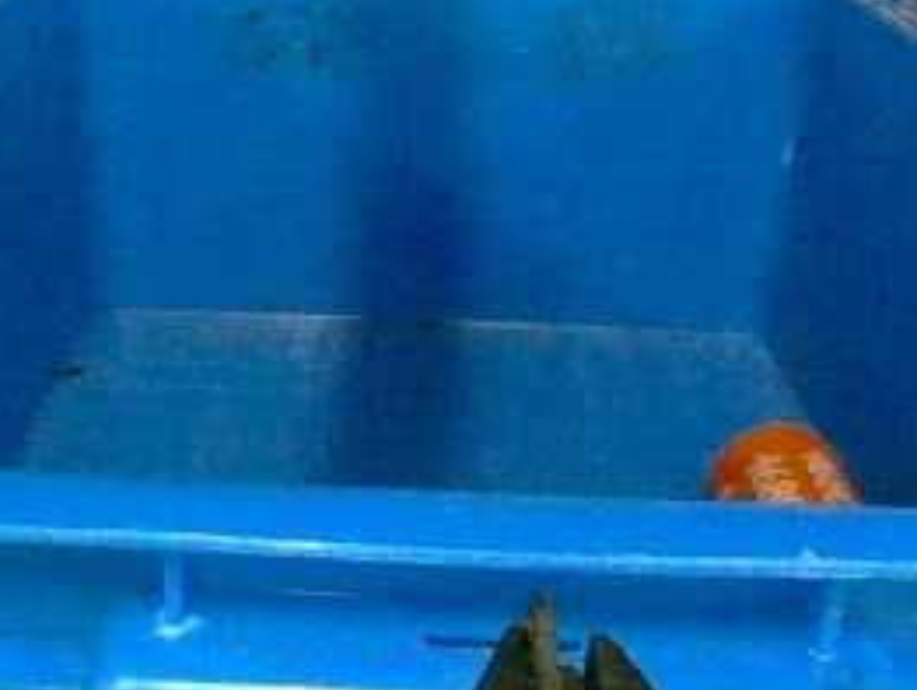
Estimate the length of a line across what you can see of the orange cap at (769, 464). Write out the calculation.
Real size ~ 3.8 cm
Edge pixels: (712, 464), (841, 464)
Size in the image = 841 - 712 = 129 px
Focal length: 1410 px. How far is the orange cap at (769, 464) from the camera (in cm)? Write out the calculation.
Depth = focal length * real size / size in the image = 1410 * 3.8 / 129 = 41.5 cm
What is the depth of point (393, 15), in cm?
55.6
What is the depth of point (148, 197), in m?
0.585
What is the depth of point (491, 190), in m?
0.584
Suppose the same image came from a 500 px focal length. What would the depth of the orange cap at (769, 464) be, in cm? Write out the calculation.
Depth = focal length * real size / size in the image = 500 * 3.8 / 129 = 14.7 cm
